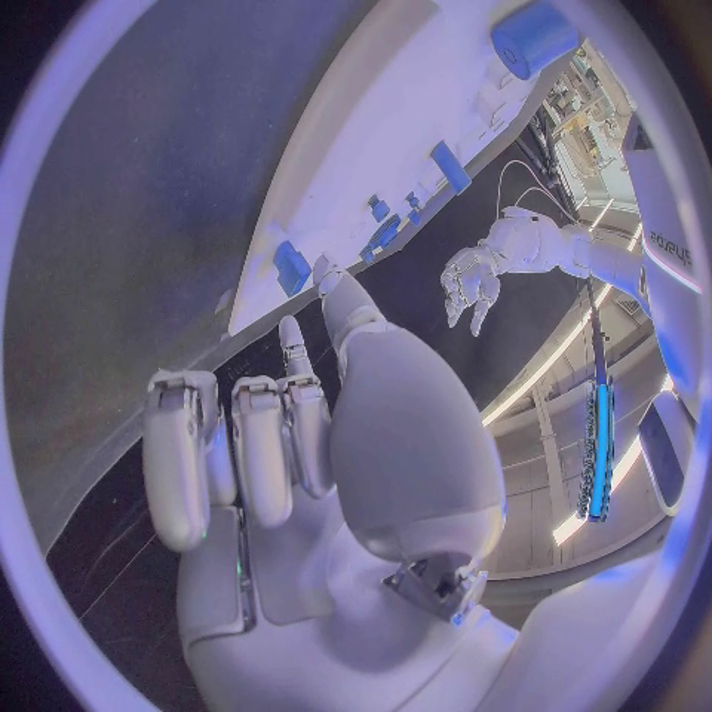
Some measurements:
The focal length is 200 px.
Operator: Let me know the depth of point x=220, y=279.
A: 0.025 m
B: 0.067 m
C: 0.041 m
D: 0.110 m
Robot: D
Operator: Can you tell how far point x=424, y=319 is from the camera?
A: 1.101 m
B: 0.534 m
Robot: A
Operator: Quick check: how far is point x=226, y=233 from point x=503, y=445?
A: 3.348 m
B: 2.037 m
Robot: A
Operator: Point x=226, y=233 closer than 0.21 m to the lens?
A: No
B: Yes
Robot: B
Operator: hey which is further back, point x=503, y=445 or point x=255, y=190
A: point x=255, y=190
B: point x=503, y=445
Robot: B
